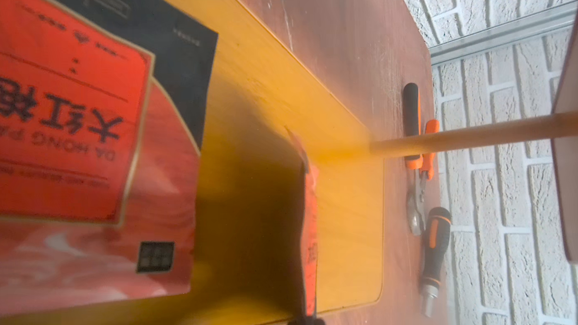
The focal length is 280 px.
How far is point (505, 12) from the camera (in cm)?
52.2
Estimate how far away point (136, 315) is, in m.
0.090
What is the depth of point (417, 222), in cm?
35.8
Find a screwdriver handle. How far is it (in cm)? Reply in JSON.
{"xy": [438, 221], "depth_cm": 41.2}
